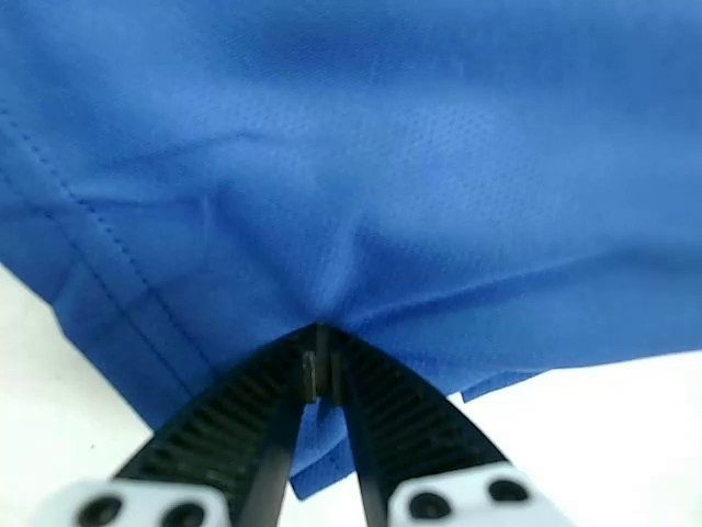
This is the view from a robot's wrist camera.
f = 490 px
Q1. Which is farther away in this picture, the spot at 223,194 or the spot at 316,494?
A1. The spot at 316,494.

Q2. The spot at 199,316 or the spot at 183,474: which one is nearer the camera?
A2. The spot at 183,474.

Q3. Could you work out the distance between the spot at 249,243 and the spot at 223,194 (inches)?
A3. Roughly 0.5 inches.

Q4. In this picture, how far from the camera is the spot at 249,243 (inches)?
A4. Roughly 4.8 inches.

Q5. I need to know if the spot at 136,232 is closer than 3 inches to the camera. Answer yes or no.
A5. No.

